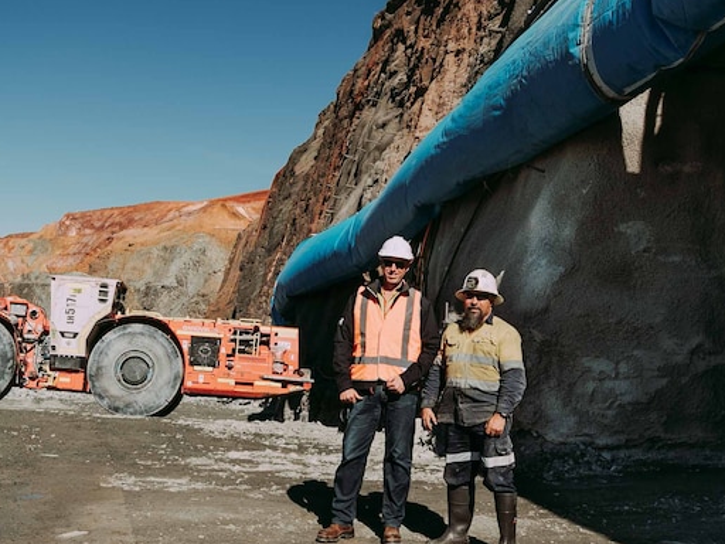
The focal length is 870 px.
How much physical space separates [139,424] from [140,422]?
0.16 meters

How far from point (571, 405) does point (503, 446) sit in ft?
9.32

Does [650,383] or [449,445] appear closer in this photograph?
[449,445]

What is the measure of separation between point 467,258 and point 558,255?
1.43 m

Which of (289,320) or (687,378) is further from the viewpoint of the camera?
(289,320)

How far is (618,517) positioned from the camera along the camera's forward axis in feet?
20.3

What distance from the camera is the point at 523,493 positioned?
7.01 m

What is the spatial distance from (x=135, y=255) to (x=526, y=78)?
142 feet

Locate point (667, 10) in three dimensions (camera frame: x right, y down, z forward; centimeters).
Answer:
(203, -176, 603)

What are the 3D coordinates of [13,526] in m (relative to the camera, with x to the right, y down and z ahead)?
(-2.25, 1.65, 5.44)

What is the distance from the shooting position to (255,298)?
1023 inches

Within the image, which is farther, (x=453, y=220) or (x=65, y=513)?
(x=453, y=220)

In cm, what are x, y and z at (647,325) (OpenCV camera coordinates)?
(241, 45, 770)

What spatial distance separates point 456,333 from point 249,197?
190ft

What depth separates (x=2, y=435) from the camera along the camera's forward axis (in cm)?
926

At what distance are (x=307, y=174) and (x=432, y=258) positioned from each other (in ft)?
53.0

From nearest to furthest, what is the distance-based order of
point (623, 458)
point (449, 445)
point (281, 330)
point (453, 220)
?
1. point (449, 445)
2. point (623, 458)
3. point (453, 220)
4. point (281, 330)

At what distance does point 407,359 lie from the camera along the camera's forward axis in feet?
18.1

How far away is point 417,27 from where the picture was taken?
1990cm

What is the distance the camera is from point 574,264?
7823 mm

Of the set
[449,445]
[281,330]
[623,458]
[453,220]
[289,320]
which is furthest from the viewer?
[289,320]

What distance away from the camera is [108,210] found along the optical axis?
6486 centimetres

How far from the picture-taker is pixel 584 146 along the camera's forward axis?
786cm
